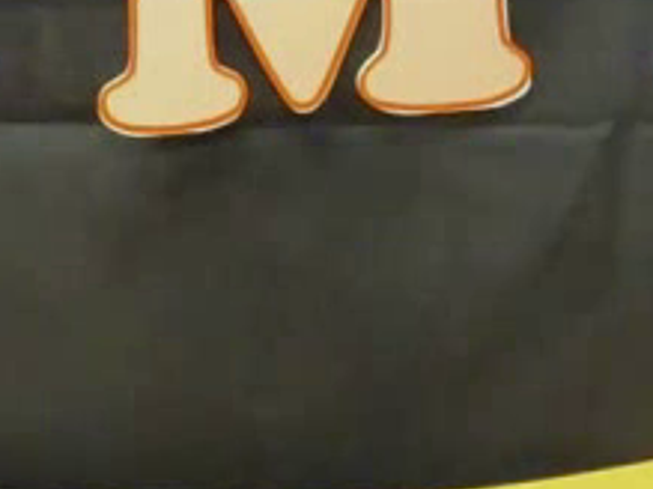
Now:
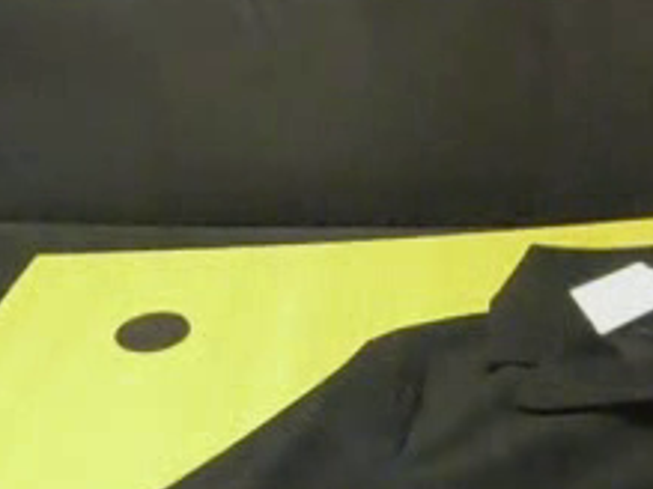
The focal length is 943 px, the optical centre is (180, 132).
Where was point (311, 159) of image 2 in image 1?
[10, 427]
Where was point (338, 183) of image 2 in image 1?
[37, 452]
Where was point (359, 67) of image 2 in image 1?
[63, 339]
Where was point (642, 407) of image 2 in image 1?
out of view
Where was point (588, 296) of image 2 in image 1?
out of view
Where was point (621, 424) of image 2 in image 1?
out of view
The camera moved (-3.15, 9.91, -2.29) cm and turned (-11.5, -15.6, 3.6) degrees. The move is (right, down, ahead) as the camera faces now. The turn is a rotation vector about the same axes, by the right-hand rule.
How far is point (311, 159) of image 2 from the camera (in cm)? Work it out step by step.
In image 1: (10, 427)
Lens distortion: too large to triangulate
Depth ~ 82.3 cm
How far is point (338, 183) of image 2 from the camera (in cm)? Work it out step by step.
In image 1: (37, 452)
Lens distortion: too large to triangulate
Depth ~ 82.2 cm
